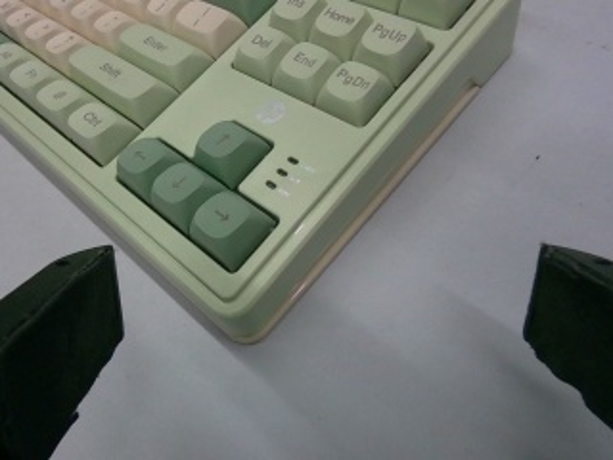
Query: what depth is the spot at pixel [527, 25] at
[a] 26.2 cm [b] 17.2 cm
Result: [b] 17.2 cm
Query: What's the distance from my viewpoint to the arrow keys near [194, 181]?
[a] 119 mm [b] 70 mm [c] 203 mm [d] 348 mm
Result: [a] 119 mm
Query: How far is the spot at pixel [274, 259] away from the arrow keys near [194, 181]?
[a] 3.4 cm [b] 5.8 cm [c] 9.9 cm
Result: [a] 3.4 cm
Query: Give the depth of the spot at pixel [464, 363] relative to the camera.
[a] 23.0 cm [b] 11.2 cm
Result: [b] 11.2 cm
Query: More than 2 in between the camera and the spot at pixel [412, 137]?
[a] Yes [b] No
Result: [a] Yes
